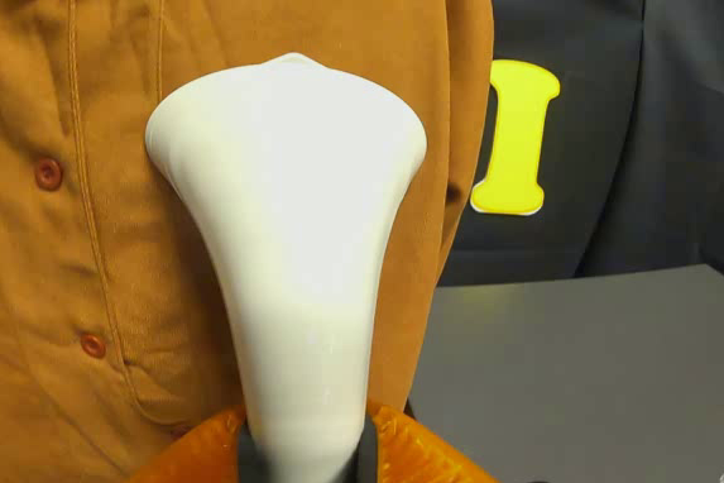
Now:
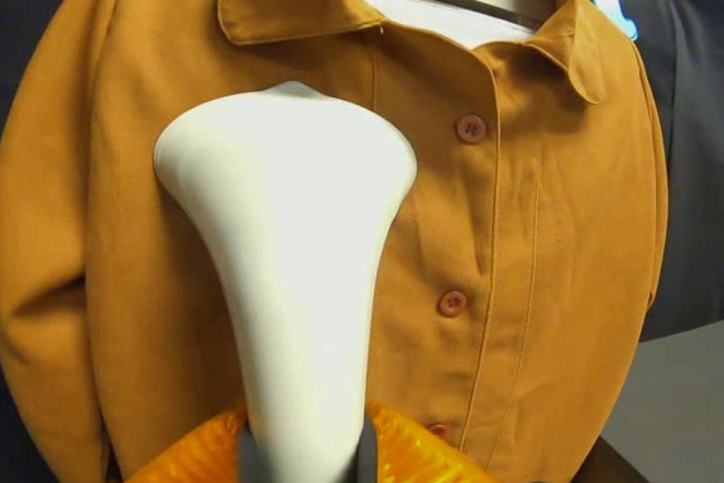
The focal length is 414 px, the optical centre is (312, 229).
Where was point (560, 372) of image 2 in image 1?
hidden
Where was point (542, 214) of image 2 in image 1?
[147, 58]
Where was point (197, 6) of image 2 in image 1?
out of view
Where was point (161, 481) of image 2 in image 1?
on the gripper
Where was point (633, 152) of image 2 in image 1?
out of view
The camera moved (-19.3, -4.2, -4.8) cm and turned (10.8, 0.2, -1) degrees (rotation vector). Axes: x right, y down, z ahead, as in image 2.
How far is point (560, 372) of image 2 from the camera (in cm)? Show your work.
Same point in image 1: hidden, so can't triangulate
Depth by eye: about 22.1 cm
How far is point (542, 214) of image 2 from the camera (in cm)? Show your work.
Same point in image 1: (147, 58)
Lens distortion: too large to triangulate
Depth by eye: about 20.4 cm
